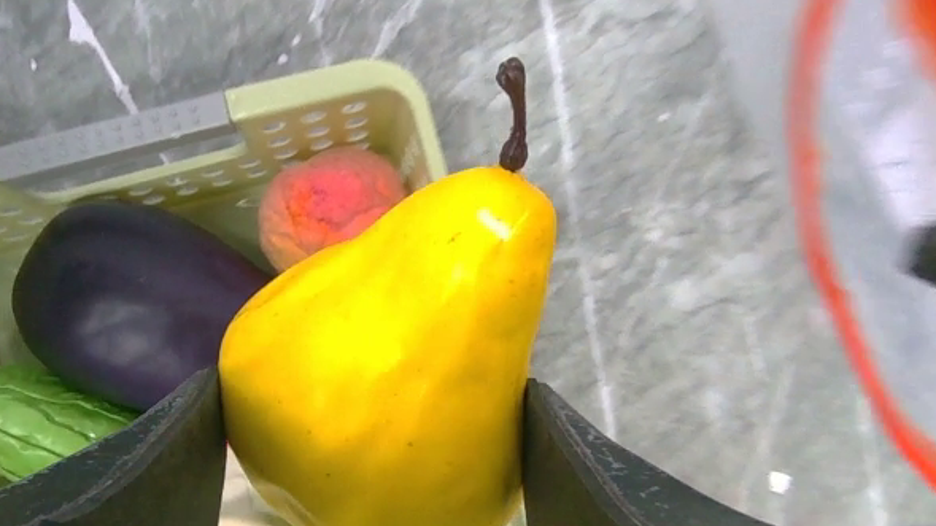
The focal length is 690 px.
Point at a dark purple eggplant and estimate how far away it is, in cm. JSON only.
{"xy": [129, 317], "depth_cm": 23.6}
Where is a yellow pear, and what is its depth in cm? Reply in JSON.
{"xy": [383, 366], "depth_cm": 12.0}
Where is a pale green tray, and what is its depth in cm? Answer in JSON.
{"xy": [137, 124], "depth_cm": 22.6}
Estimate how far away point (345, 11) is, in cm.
31.3
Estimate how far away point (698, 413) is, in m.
0.322
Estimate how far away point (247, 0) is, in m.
0.310
